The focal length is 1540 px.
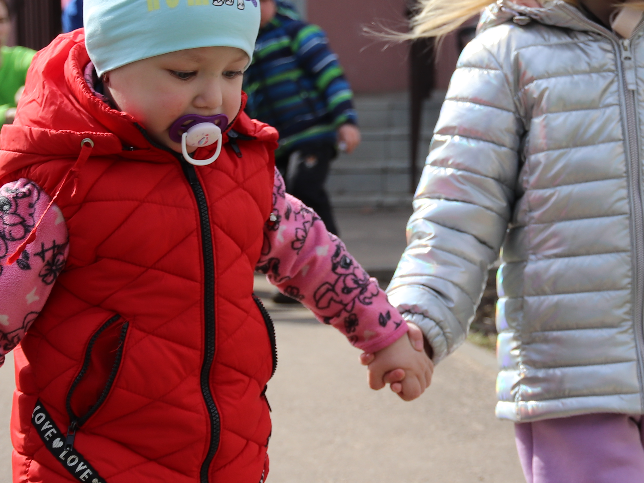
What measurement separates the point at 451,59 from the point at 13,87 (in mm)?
5710

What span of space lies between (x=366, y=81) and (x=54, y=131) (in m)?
9.69

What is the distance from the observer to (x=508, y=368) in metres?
2.91

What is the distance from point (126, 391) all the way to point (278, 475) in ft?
7.31

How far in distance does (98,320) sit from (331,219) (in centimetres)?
486

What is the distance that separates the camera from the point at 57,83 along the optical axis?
2361mm

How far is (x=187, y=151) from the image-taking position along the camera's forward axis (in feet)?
7.50

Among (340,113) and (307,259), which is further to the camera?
(340,113)

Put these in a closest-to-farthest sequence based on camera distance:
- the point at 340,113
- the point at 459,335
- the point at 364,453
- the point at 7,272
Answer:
the point at 7,272
the point at 459,335
the point at 364,453
the point at 340,113

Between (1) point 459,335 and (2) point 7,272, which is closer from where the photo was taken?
(2) point 7,272

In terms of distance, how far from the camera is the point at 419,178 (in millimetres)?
9578

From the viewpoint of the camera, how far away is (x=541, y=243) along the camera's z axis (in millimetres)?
2853

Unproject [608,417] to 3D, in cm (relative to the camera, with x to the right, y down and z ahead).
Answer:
(52, 32, 279)

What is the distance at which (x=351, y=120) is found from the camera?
6457 mm

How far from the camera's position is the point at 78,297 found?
232cm

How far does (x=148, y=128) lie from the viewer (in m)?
2.33

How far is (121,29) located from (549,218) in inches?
37.4

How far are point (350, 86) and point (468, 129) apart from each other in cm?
795

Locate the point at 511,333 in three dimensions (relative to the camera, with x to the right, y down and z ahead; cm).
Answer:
(36, 18, 292)

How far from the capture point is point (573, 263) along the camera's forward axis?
2.82 m

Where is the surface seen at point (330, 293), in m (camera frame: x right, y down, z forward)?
(0.01, 0.09, 2.56)

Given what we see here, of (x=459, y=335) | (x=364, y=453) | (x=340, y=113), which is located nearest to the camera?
(x=459, y=335)

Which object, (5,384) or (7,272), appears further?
(5,384)
